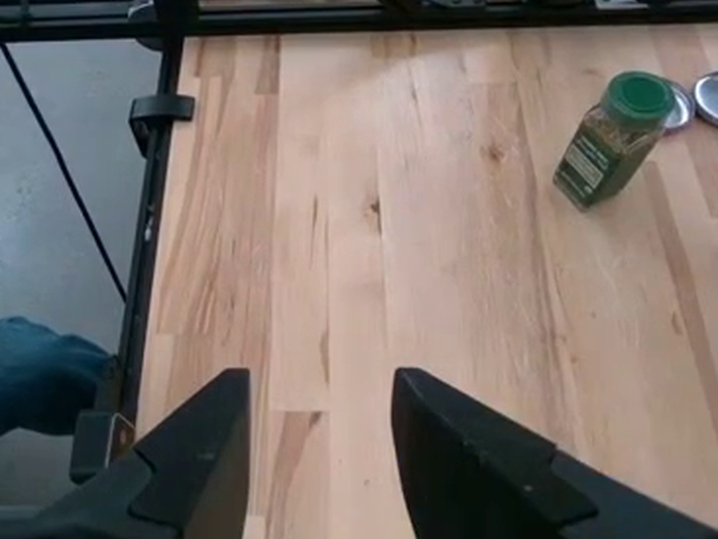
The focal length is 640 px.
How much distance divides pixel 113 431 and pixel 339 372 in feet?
0.547

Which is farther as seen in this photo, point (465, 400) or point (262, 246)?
point (262, 246)

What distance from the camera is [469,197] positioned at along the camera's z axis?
0.555 m

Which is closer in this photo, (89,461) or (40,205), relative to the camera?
(89,461)

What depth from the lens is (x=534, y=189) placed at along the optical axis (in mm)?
562

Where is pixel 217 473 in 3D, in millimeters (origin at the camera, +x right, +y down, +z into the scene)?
(-16, 22, 68)

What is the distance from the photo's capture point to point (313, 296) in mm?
503

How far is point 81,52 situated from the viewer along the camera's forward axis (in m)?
1.582

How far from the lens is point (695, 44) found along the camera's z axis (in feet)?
2.136

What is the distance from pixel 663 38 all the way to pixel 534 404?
1.293ft

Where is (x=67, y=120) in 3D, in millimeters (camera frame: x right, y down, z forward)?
(-701, -360, 1474)

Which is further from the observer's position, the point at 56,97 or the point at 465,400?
the point at 56,97

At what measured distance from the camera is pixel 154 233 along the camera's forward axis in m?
0.522

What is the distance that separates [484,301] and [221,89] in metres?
0.311

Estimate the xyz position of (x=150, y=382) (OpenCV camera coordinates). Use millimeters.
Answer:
(-156, 84, 460)

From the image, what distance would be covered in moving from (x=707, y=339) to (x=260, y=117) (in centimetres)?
40.0

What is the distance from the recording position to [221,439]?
0.245 feet

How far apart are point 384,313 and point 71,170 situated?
1166 millimetres

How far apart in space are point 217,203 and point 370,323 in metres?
0.167

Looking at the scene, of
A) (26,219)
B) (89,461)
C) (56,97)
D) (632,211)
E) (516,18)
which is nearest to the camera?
(89,461)

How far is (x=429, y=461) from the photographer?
95 millimetres

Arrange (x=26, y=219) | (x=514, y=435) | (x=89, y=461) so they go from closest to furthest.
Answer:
(x=514, y=435), (x=89, y=461), (x=26, y=219)

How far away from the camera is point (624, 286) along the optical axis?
523 millimetres
